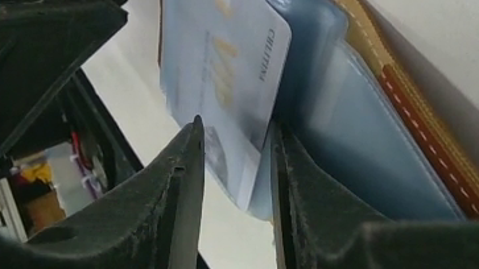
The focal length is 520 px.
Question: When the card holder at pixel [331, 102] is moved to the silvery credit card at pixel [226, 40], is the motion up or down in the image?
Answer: Up.

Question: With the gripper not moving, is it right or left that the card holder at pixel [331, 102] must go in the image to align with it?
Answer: Left.

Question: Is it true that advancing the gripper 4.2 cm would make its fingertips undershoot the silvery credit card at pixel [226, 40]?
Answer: Nope.

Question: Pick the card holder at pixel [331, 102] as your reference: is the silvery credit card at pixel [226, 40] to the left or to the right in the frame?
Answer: Left.

